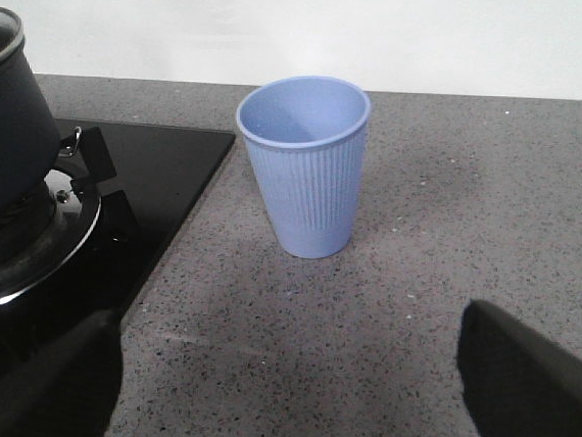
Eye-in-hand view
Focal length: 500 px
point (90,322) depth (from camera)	10.5 cm
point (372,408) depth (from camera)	27.0 cm
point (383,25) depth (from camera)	47.7 cm
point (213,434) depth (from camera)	26.8 cm
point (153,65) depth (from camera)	57.4 cm
